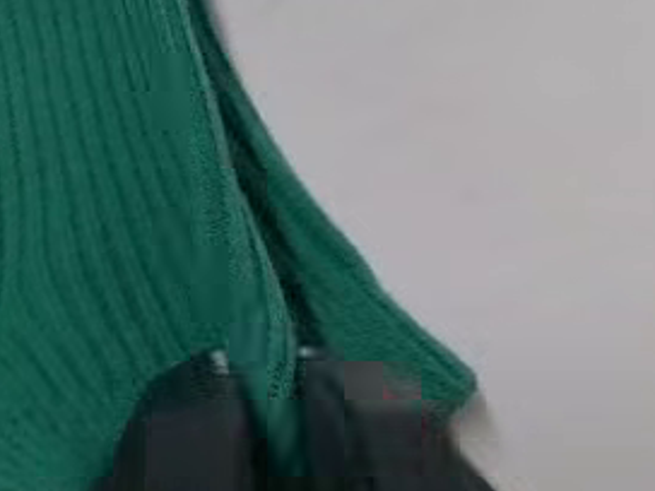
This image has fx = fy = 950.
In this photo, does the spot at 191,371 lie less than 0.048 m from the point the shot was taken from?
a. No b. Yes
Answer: a
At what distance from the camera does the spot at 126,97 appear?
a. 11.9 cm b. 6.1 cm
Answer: a
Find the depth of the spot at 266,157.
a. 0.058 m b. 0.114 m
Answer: b
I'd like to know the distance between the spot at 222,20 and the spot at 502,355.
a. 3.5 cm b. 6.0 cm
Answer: b
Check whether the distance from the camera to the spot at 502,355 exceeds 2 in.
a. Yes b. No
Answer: a
